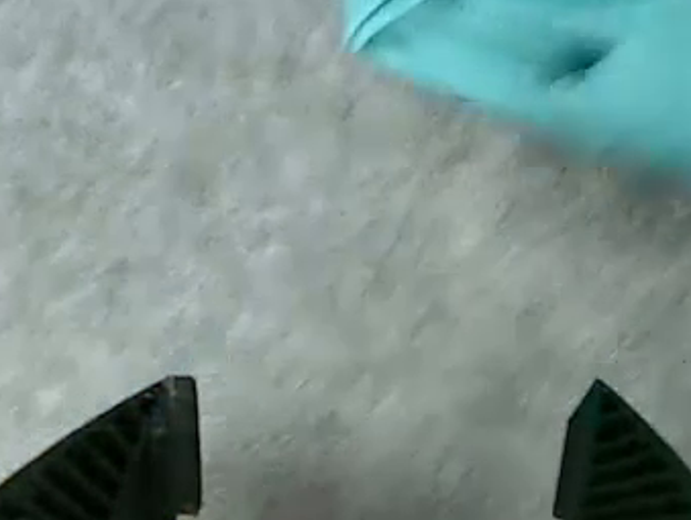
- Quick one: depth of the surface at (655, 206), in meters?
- 0.235 m.
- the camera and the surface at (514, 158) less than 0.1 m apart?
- No.
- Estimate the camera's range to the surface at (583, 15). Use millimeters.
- 197 mm.
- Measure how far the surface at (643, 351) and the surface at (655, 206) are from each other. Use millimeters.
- 42 mm.
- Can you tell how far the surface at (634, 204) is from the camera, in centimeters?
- 23.4 cm.
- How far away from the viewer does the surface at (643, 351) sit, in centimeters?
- 25.4 cm.
